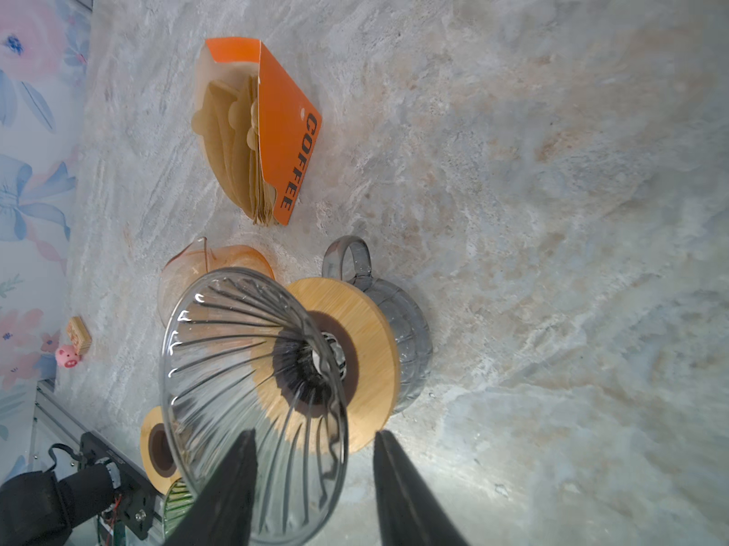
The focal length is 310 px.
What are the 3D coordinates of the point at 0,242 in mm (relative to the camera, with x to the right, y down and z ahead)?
(-657, -52, 454)

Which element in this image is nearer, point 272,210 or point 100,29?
point 272,210

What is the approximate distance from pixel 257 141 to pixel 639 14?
0.269 m

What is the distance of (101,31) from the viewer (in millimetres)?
484

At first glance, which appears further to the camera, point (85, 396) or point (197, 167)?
point (85, 396)

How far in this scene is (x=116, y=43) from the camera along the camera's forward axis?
1.516ft

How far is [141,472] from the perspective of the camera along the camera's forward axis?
40.0cm

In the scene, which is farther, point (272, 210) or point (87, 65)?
point (87, 65)

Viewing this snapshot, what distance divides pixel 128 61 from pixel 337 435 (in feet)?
2.079

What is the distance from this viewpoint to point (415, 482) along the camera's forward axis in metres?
0.074

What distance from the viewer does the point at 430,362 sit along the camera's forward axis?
0.844 ft

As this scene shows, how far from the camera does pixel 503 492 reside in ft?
0.812

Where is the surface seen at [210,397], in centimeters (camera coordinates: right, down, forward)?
(-8.6, 6.5, 15.9)

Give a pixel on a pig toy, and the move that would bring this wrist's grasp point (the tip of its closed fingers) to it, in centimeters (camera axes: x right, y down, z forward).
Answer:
[66,353], offset (-49.3, 8.0, 35.6)

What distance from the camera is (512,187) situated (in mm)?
253

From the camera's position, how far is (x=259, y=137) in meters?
0.222

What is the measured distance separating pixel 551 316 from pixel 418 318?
0.091 meters

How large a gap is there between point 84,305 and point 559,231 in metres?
0.677
